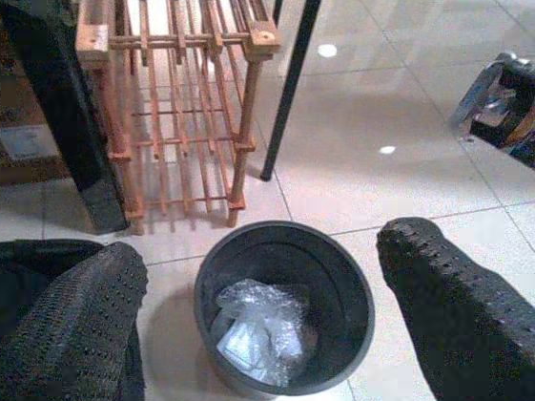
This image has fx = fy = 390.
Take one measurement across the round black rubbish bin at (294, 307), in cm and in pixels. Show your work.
Real span ≈ 24.8 cm
Endpoints: (196, 315), (372, 301)
Span in pixels = √((372 - 196)² + (315 - 301)²) = 177 px
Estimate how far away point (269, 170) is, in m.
0.901
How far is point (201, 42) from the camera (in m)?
0.495
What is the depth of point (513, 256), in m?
0.896
